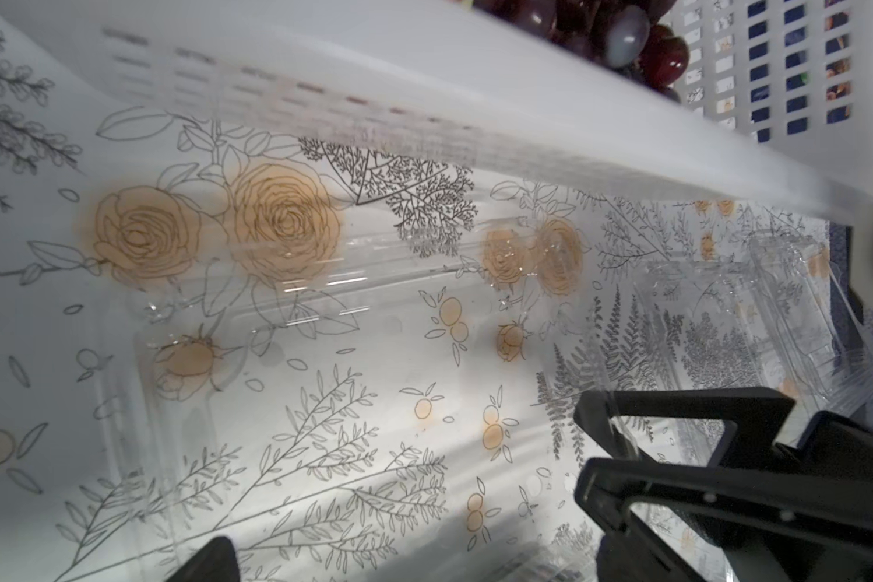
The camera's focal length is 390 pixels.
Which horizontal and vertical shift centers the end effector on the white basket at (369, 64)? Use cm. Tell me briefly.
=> 0.5 cm left and 9.3 cm up should do it.
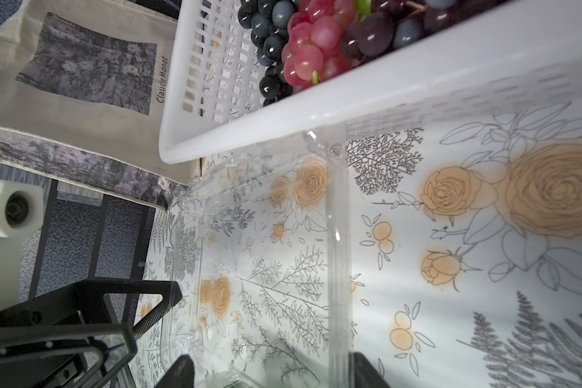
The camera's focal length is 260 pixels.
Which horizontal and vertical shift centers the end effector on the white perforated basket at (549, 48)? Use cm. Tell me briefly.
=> 4.9 cm right and 9.2 cm up should do it.
